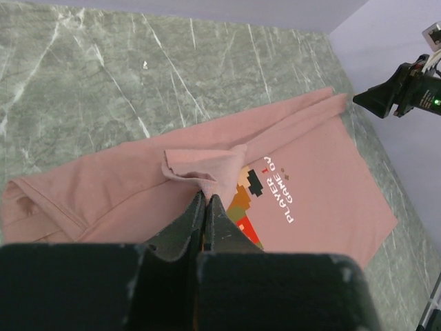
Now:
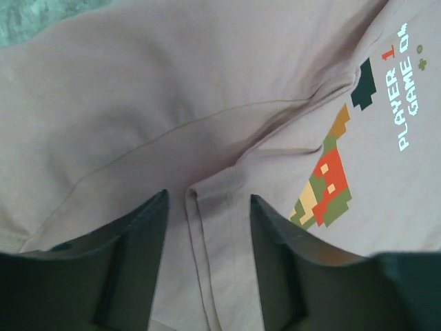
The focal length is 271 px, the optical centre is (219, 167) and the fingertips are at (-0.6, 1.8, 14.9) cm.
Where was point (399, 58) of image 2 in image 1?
[272, 173]
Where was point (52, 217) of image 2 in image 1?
[102, 218]
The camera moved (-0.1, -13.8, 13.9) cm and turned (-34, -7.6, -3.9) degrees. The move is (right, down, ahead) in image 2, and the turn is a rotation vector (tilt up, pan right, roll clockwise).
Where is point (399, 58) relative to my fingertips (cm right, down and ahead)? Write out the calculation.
In image 1: (272, 173)
Lens distortion: small
Corrected for the turn = (272, 173) rotated by (34, 7.6, 3.9) degrees = (331, -5)
Disparity in x = 331 - 399 = -68 px
Pixels from centre = 331 - 219 = 112 px
Depth = (focal length × move right - pixels from centre × move ahead) / disparity = (271 × (-0.1) - 112 × 13.9) / (-68) = (-27.1 - 1556.8) / (-68) = -1583.9 / (-68) = 23.3 cm
Right of the camera ≈ 15.7 cm
Down from the camera ≈ -9.5 cm
Offset = (right, down, depth) - fingertips = (15.7, -9.5, 23.3) - (-0.6, 1.8, 14.9) = (16.3, -11.3, 8.4) cm
Between the fingers? no
